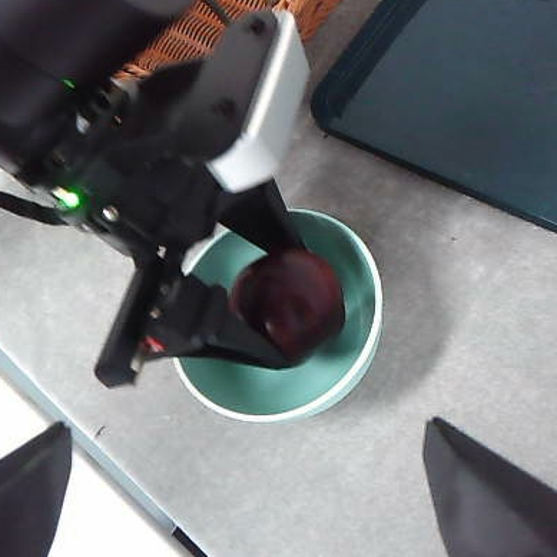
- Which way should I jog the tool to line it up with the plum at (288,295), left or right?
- right
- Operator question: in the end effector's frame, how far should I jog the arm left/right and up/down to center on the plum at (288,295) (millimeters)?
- right 19mm / down 46mm
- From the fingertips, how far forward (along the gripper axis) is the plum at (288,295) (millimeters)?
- approximately 188mm
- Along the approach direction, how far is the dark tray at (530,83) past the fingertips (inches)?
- approximately 12.0in
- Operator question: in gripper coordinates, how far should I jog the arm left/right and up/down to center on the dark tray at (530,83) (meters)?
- right 0.170m / up 0.044m
